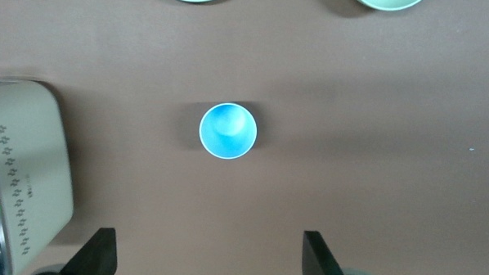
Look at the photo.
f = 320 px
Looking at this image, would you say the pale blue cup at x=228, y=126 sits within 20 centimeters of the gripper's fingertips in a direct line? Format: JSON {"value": false}
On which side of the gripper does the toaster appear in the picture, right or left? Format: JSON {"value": "left"}
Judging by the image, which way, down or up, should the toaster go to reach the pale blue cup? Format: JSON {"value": "up"}
